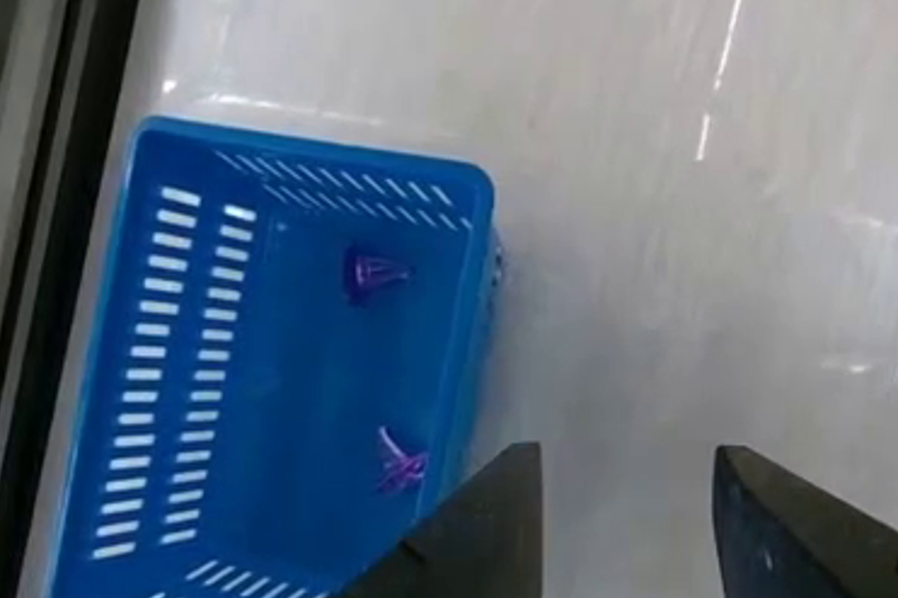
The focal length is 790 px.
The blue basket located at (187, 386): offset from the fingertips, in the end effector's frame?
left by 13.2 centimetres, down by 4.6 centimetres, forward by 13.9 centimetres
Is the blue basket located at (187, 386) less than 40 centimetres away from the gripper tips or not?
yes
